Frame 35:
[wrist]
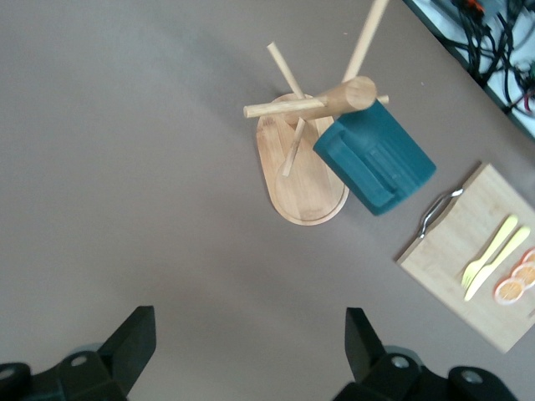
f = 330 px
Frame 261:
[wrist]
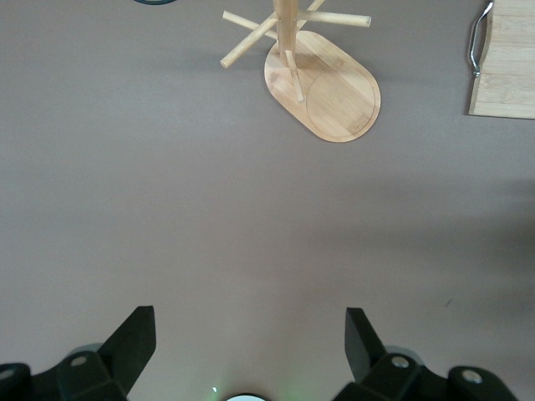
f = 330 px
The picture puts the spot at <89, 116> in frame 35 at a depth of 0.482 metres.
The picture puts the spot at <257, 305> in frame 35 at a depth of 0.582 metres.
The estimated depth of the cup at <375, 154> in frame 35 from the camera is 0.286 metres.
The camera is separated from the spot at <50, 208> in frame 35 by 0.501 metres.
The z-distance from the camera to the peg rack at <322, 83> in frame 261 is 0.557 metres.
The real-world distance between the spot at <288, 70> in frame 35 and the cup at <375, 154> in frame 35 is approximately 0.157 metres.
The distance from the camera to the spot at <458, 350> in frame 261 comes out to 0.652 metres.
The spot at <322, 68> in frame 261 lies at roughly 0.552 metres from the camera.
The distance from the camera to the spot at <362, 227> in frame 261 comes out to 0.613 metres.
